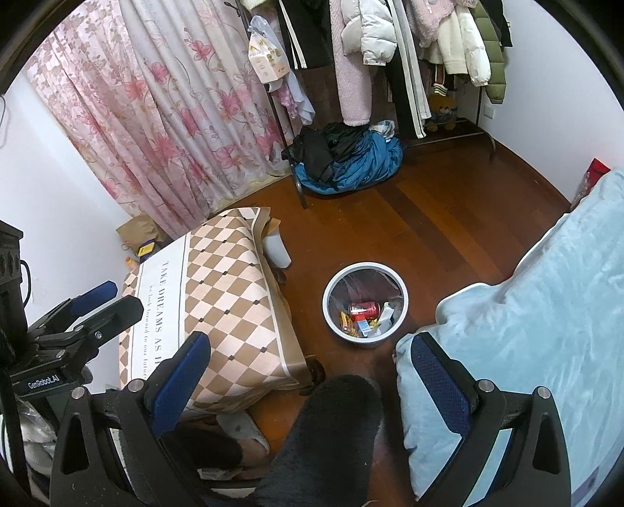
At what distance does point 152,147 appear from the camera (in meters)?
0.901

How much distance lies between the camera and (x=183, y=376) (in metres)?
0.082

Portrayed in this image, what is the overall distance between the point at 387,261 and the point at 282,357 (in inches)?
27.78

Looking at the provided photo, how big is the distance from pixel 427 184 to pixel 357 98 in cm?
61.8

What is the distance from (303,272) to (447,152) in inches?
49.55

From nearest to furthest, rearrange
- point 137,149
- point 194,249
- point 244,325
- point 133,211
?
point 244,325 < point 194,249 < point 137,149 < point 133,211

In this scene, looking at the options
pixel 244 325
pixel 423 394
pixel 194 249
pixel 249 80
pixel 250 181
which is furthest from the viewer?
pixel 250 181

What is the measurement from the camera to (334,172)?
1.137 m

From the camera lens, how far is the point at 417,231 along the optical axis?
41.88 inches

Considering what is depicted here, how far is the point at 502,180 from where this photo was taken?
1.077 meters

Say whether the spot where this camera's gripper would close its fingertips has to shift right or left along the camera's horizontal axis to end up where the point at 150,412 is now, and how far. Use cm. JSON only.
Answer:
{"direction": "left", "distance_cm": 5.8}

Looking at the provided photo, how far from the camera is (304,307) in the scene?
3.333ft

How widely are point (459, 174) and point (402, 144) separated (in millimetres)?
402

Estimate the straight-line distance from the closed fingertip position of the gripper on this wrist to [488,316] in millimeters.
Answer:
307

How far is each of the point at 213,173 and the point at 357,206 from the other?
925mm

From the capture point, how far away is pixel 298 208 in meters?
1.341

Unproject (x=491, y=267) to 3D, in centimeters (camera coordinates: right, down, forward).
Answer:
(81.9, 1.2, 86.0)

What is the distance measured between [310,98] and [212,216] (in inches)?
39.43

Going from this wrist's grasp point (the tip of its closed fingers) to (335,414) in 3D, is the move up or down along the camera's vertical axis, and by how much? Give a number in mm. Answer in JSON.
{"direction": "down", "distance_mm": 200}

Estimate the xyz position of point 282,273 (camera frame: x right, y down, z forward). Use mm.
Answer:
(-131, 42, 1120)

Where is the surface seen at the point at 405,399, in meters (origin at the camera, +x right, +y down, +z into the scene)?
(0.138, 0.195, 0.291)

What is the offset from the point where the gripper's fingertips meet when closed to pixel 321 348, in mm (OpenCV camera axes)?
(43, 291, 772)

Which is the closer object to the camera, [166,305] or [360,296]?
[166,305]

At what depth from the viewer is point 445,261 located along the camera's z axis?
945 mm

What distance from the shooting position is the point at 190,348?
93 millimetres

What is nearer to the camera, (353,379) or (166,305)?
(353,379)

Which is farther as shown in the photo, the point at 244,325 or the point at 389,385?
the point at 389,385
